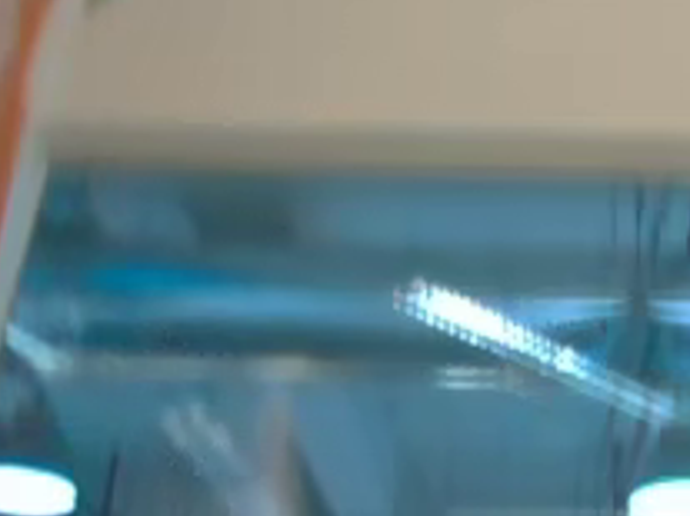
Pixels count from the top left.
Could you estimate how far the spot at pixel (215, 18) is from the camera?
1.38 m.

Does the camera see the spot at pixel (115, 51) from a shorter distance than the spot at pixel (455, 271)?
Yes.

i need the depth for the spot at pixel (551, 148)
1.27 m.

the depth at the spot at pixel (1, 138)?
1.24 m.

